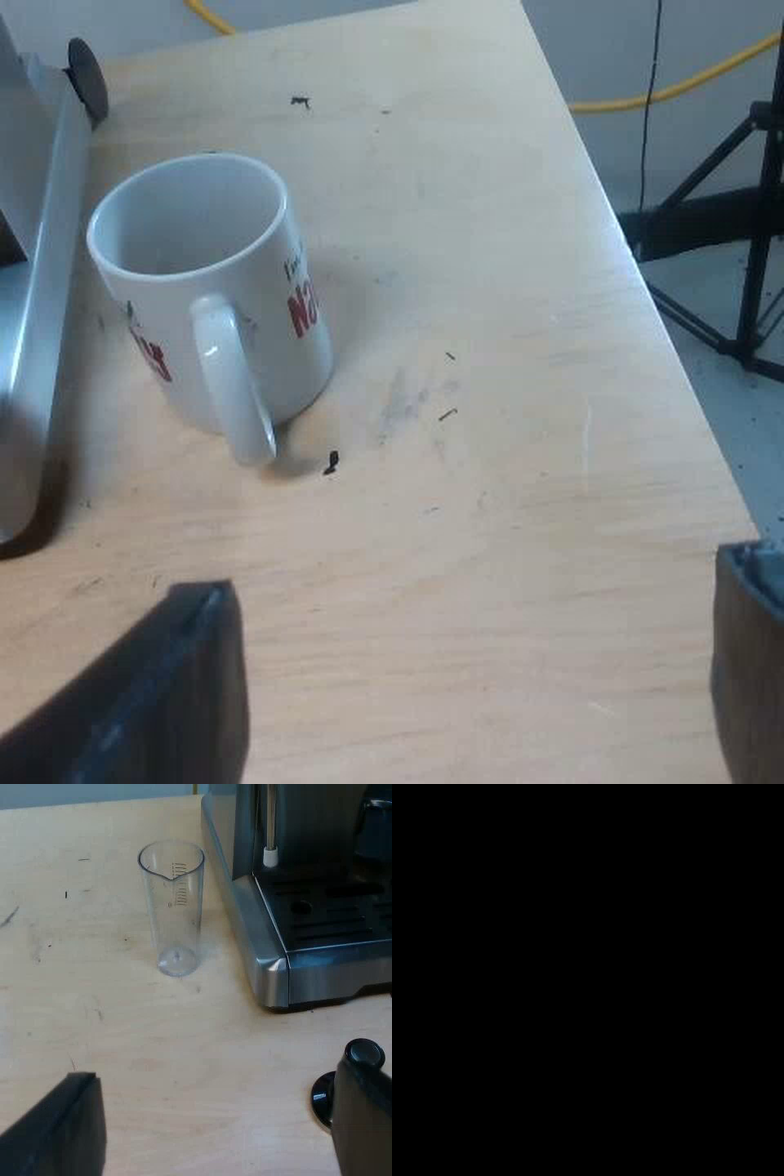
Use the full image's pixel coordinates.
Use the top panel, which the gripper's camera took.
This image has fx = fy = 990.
Compared to 10 cm, is the white mug at <216, 294> wider? no
If I'm looking through this camera, how far away is the white mug at <216, 294>? No need to be exact. about 39 cm
Roughly how long would you say the white mug at <216, 294> is? No need to be exact. about 12 cm
